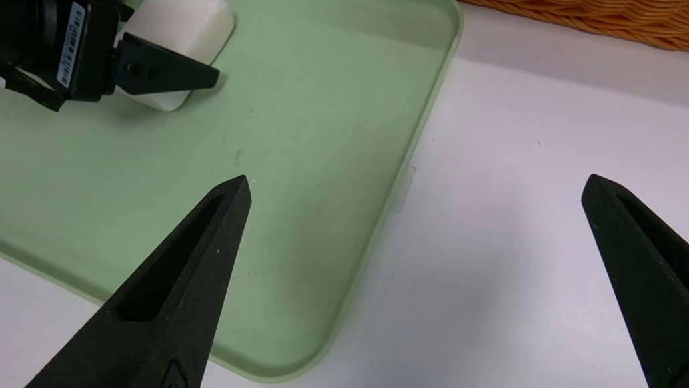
The distance from the camera to point (529, 202) is 236 mm.
Seen from the camera, point (425, 209) lies at a depth of 247 mm.
Point (397, 376) and point (655, 53) sit about 249 mm from each other.
Looking through the camera, point (655, 53) is about 256 mm away.
Of point (505, 276) and point (617, 254), the camera is closer to point (617, 254).
